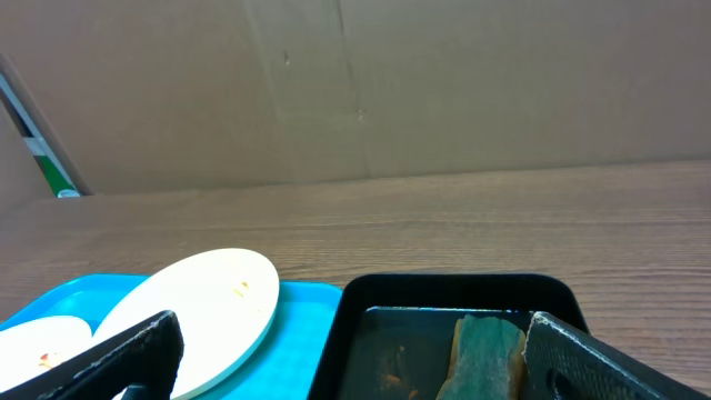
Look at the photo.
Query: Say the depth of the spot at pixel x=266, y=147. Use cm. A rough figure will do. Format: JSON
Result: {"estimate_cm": 68}
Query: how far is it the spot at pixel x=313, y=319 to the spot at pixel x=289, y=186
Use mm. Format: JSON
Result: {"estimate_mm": 371}
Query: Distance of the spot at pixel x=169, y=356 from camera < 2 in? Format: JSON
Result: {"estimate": false}
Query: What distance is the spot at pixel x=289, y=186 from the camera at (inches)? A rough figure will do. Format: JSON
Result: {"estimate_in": 27}
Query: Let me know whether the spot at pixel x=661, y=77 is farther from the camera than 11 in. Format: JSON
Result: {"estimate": true}
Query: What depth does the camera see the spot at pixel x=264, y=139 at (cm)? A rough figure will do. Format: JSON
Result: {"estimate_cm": 67}
